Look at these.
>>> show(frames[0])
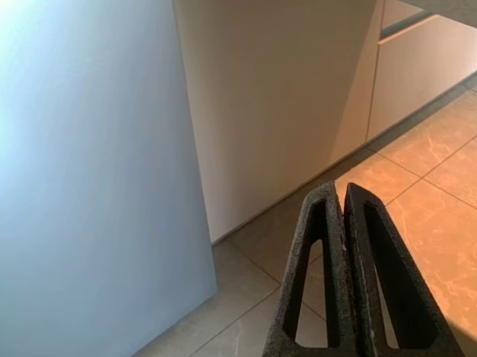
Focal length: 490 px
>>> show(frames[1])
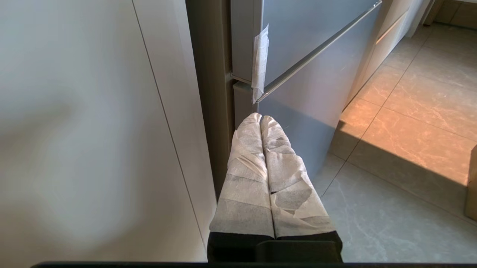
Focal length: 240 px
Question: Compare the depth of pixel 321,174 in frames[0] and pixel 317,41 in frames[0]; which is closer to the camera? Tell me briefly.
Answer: The nearer one is pixel 317,41 in frames[0].

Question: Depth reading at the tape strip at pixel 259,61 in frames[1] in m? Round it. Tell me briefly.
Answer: I'd say 0.31 metres.

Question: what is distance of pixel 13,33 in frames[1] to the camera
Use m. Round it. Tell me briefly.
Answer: Looks like 0.18 metres.

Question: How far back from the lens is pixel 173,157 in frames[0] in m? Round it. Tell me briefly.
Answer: 0.88 metres, roughly.

